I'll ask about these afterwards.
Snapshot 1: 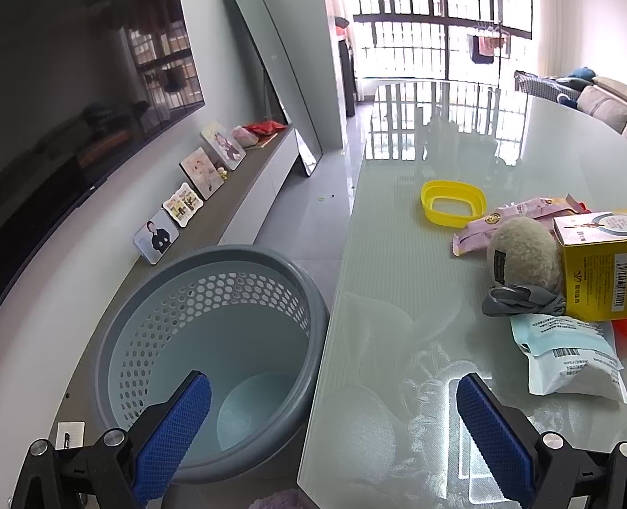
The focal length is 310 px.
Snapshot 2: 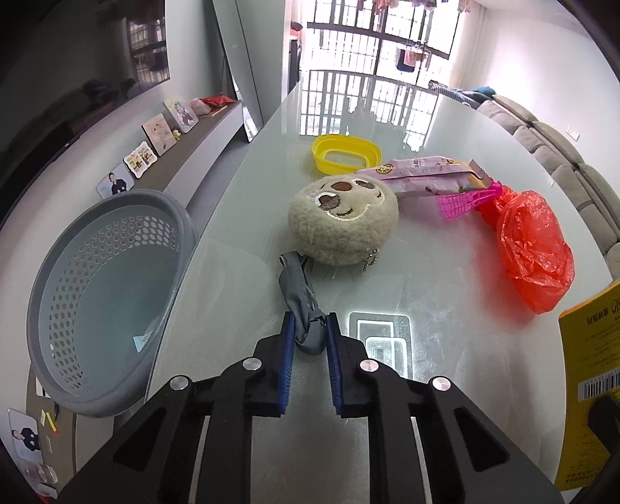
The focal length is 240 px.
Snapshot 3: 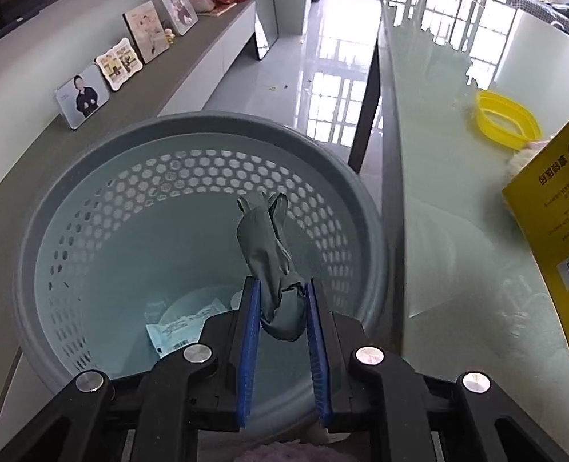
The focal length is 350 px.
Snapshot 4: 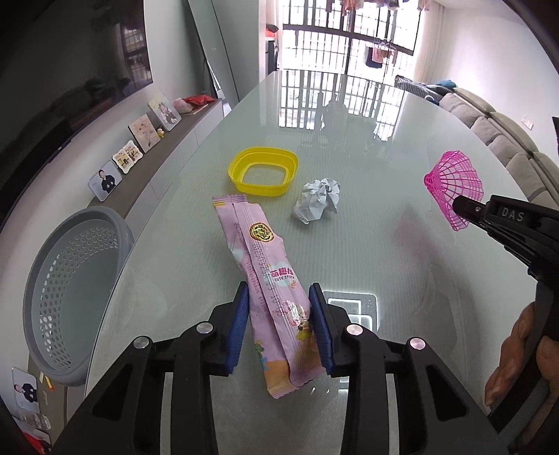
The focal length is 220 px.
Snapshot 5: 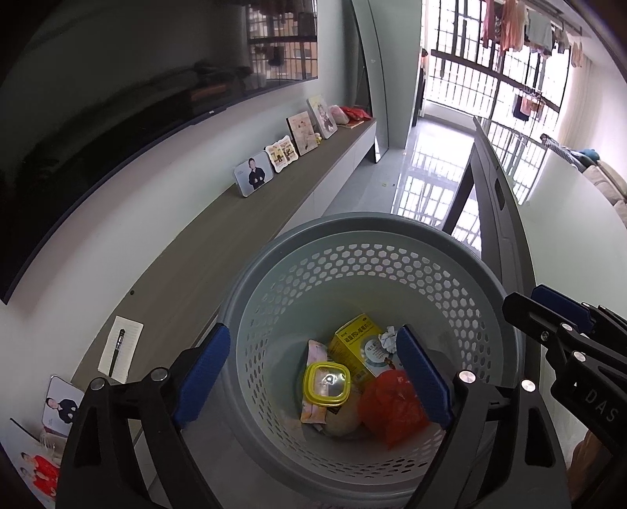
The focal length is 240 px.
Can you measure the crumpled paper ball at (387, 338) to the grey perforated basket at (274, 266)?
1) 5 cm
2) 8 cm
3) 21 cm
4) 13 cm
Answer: 3
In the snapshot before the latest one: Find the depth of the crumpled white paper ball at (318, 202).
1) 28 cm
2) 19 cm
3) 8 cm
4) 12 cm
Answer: 2
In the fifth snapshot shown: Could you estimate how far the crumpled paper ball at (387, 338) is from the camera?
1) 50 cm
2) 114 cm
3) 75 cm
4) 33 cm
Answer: 4
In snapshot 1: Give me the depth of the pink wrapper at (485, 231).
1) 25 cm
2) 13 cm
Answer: 1
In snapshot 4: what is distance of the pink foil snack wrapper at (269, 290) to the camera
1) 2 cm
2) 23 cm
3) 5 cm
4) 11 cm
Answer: 4
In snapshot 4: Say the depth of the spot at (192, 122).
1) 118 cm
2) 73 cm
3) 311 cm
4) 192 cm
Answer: 1
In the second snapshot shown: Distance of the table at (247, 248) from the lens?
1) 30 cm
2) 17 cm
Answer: 2
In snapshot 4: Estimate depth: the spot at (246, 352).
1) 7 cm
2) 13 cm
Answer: 2
